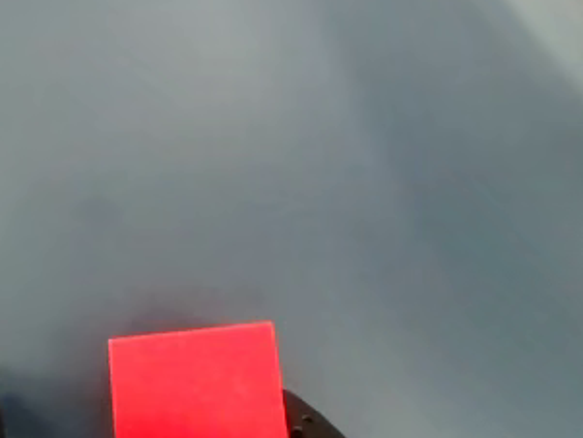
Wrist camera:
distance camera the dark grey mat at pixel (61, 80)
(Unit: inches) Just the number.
5.3
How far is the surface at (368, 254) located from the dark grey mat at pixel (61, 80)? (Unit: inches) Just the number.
4.2
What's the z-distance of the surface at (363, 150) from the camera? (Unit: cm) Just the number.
16.4
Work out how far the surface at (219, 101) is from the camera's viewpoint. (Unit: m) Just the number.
0.150
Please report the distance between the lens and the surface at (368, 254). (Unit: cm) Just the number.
15.6
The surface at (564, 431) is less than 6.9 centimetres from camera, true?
No
